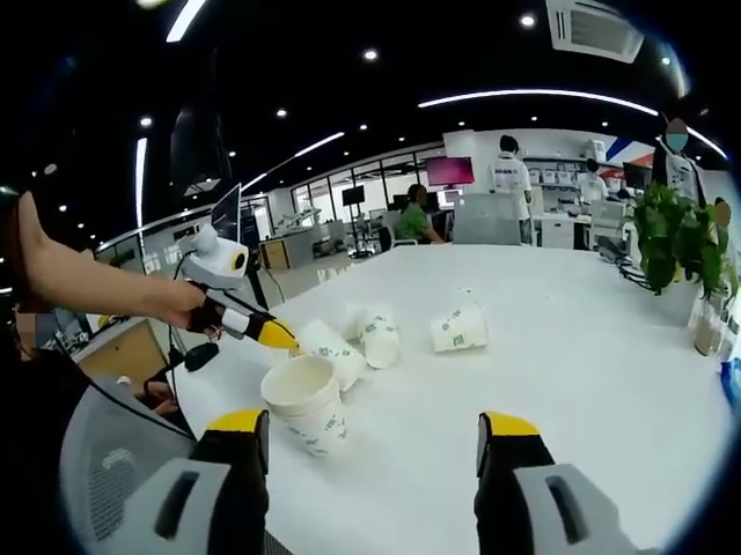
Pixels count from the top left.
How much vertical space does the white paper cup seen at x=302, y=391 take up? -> 98 mm
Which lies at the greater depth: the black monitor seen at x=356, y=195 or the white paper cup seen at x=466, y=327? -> the black monitor
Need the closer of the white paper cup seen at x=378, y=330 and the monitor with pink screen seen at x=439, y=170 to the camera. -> the white paper cup
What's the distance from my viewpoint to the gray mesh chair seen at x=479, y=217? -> 1443 mm
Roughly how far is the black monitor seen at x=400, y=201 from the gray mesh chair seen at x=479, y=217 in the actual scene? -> 3380 mm
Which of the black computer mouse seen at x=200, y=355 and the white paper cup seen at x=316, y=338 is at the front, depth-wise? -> the white paper cup
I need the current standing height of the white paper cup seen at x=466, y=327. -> 67 mm
